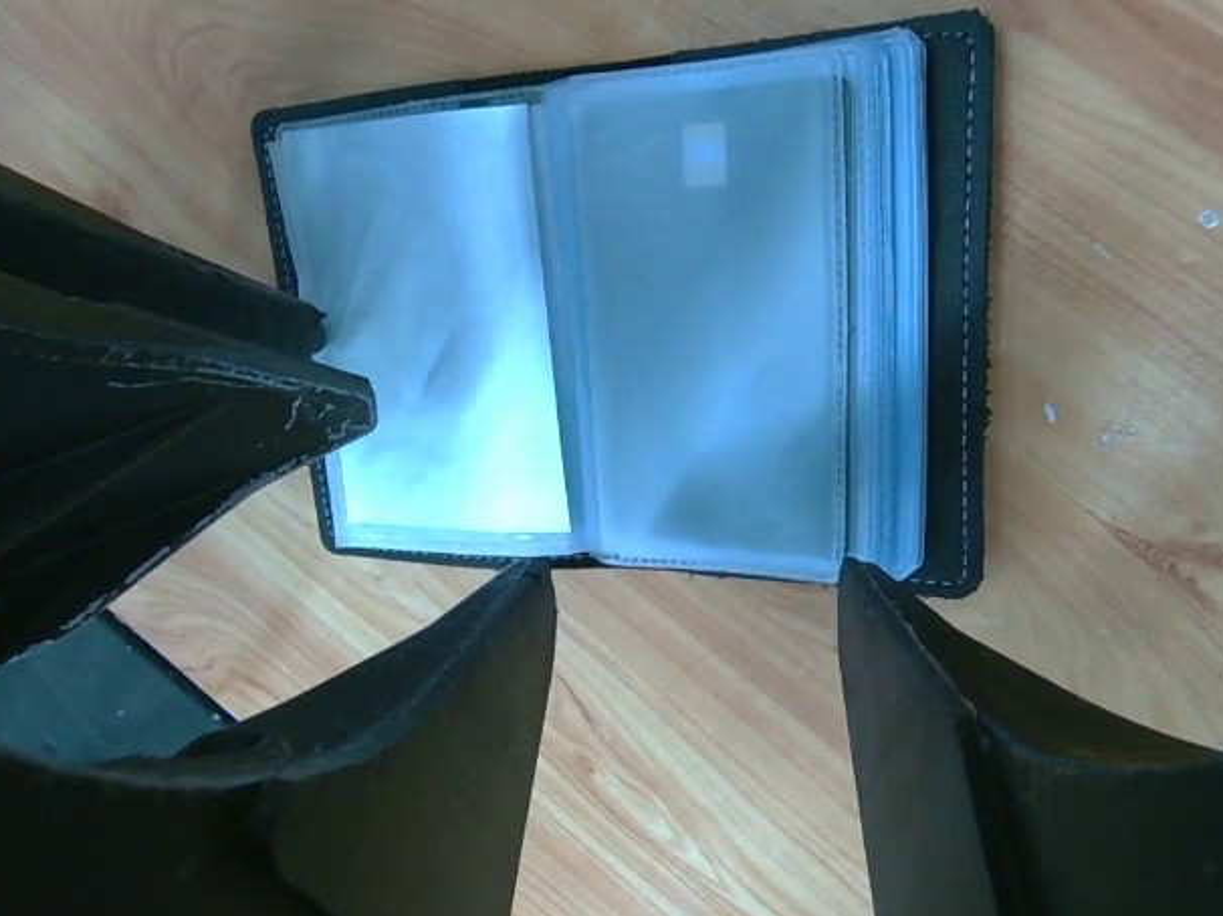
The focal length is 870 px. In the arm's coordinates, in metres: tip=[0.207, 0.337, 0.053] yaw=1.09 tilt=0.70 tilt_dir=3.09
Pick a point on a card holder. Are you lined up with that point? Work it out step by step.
Card holder: at (711, 483)
Going straight down, the gripper lands at: (709, 536)
Error right in the image ≈ 0.000 m
Error up in the image ≈ 0.010 m
Image right, in the arm's axes = (cos(yaw), sin(yaw)) = (cos(1.09), sin(1.09)) = (0.462, 0.887)
Image up, in the arm's axes = (-sin(yaw), cos(yaw)) = (-0.887, 0.462)
Move = error right · image right + error up · image up = 0.000 · (0.462, 0.887) + 0.010 · (-0.887, 0.462) = (-0.009, 0.005) m
Target = tip + move = (0.207, 0.337) + (-0.009, 0.005) = (0.198, 0.342) m
Distance to move = √((-0.009)² + 0.005²) = 0.010 m
Lined up (within 0.02 m)? 0.010 < 0.02, so yes
